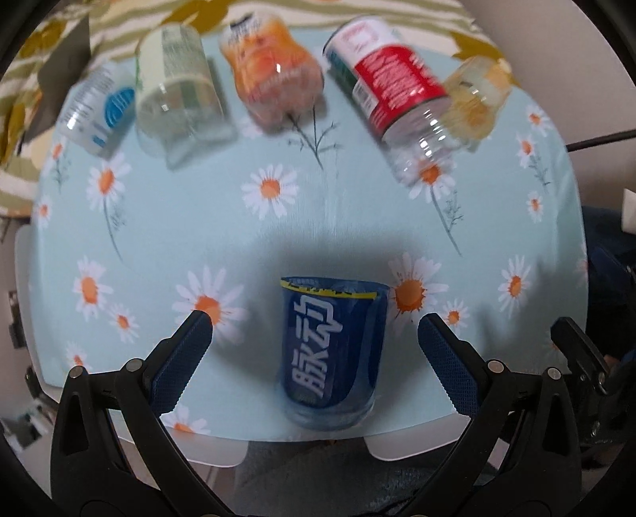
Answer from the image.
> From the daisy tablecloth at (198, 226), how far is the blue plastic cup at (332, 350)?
About 5.0in.
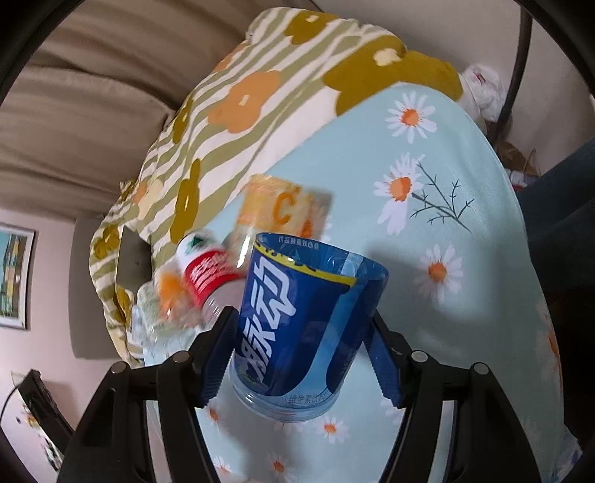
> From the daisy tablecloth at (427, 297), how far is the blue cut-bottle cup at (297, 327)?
About 4.8in.
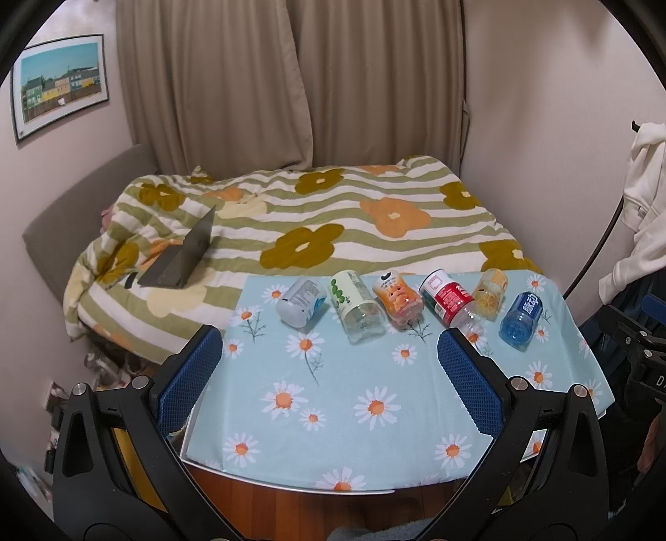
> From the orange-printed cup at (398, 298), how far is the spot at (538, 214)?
About 35.2in.
